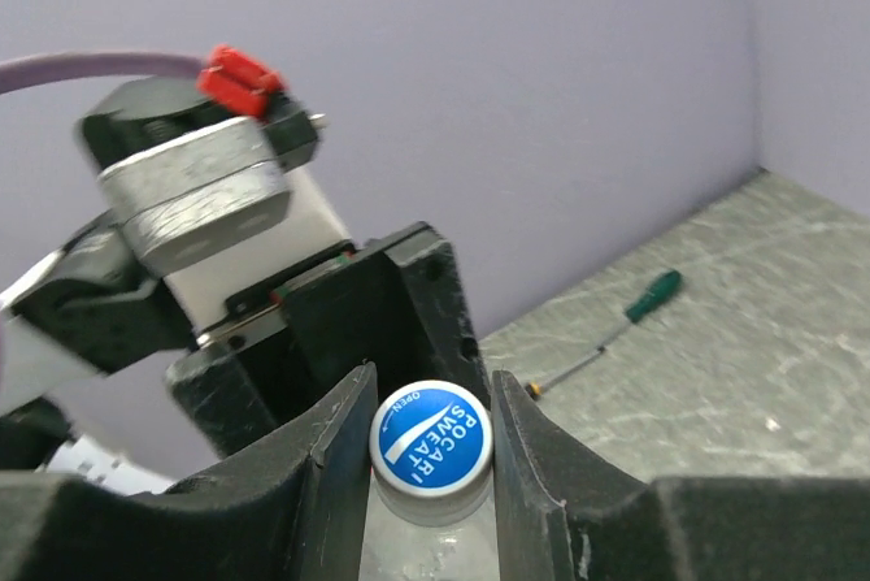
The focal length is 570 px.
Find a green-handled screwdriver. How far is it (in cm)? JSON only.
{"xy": [661, 291], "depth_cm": 70.4}
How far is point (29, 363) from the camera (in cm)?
29.7
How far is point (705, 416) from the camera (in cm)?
58.5
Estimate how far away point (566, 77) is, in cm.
67.2
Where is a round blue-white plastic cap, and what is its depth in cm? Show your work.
Location: (431, 445)
Edges: (431, 380), (431, 525)
Size in the image = 525 - 380 = 145 px
Actual size: about 3.3 cm
Distance from the camera = focal length * actual size / size in the image = 570 * 3.3 / 145 = 13.0 cm
